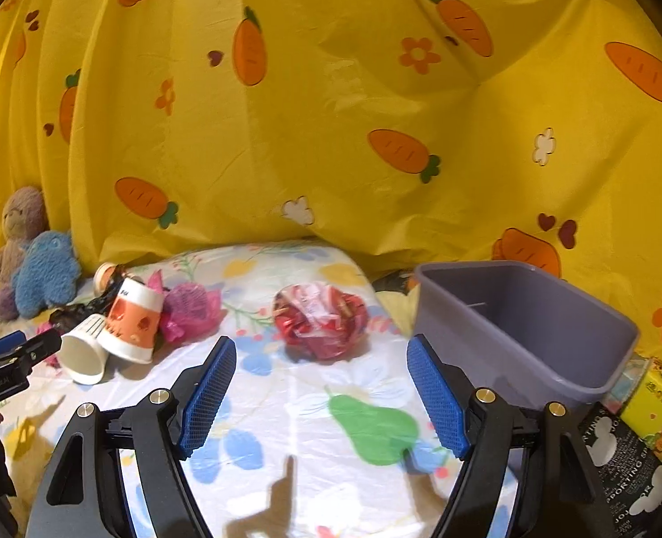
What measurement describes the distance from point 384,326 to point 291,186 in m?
0.289

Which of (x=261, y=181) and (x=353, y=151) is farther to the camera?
(x=353, y=151)

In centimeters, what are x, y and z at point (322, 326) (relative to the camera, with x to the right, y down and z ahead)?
(-0.7, 5.4, 25.5)

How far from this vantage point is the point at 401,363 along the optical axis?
0.865ft

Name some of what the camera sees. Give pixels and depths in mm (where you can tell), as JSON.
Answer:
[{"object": "black printed bag", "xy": [626, 461]}, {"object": "yellow carrot-print cloth", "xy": [322, 135], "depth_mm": 493}, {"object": "yellow box", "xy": [652, 403]}, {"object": "floral sheet", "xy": [303, 421], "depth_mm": 206}, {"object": "grey bin", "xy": [527, 327], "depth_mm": 334}]

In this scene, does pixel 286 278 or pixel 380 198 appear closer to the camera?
pixel 286 278

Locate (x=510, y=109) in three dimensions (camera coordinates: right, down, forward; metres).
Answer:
(0.354, -0.312, 0.388)

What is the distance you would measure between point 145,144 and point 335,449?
622 mm

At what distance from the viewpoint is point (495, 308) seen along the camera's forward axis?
1.174ft

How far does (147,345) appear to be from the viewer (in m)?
0.243

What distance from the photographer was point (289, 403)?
22.4cm

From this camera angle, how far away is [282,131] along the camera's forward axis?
0.427 m

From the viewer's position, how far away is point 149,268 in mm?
485

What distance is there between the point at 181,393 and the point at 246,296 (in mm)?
328

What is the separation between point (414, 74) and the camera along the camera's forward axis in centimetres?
43.8

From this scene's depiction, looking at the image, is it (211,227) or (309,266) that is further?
(211,227)

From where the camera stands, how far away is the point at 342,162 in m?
0.524

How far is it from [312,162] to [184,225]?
30.2 cm
